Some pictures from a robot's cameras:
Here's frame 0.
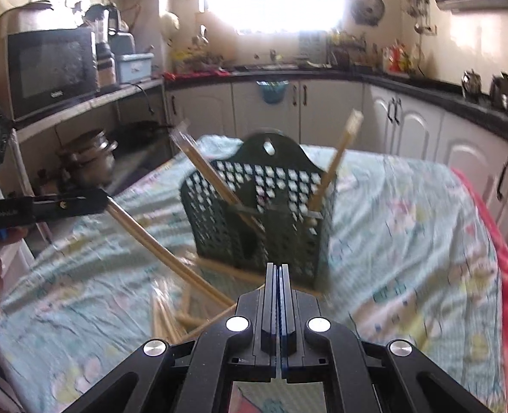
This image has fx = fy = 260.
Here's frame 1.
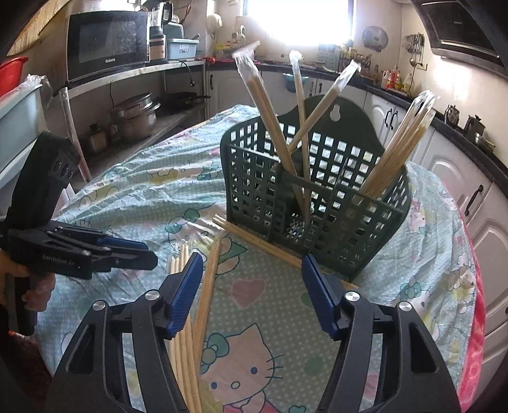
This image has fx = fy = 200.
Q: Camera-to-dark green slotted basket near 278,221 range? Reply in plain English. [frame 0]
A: Roughly 0.27 m.
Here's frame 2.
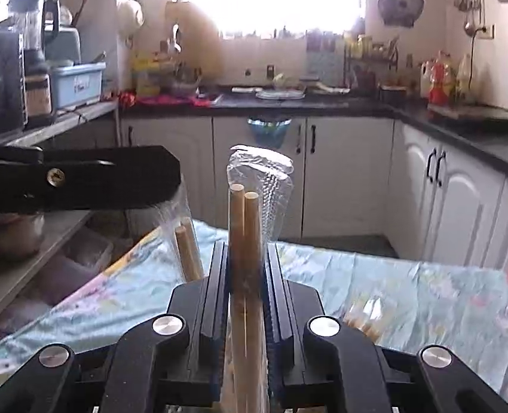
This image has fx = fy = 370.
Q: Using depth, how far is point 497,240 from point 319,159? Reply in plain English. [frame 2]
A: They're about 0.93 m apart.
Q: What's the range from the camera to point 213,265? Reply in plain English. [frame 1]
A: Close to 0.20 m.
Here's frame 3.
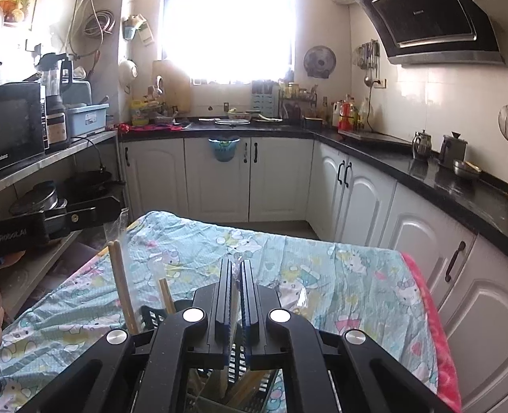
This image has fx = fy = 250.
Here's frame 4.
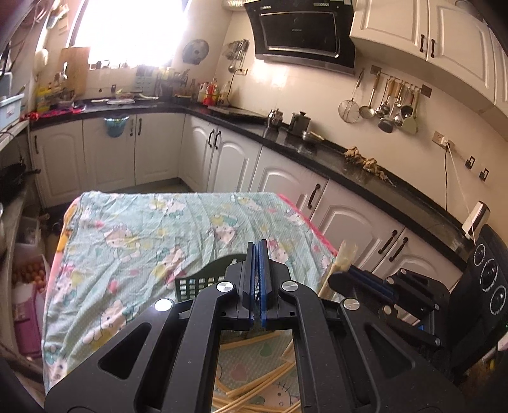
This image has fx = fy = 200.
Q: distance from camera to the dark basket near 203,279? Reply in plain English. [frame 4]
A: Somewhere near 0.27 m.
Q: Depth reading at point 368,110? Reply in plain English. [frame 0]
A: About 1.43 m from the camera.
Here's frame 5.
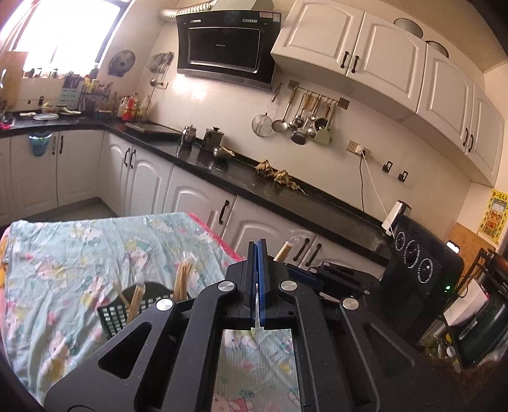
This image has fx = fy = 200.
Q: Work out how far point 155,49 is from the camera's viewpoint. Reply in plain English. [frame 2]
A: That's 1.92 m.
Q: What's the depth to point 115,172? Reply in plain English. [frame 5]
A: 1.15 m.
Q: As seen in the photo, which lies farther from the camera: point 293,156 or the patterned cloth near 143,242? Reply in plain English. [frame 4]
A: point 293,156
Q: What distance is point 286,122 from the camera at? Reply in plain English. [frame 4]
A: I'd estimate 1.45 m.
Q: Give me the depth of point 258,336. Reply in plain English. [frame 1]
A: I'd estimate 0.15 m.
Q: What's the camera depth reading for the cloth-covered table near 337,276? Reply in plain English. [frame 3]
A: 0.49 m.
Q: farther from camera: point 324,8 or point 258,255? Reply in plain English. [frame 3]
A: My answer is point 324,8.
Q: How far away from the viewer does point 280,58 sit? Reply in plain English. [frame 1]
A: Close to 1.48 m.
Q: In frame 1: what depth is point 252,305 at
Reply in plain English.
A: That's 0.17 m.
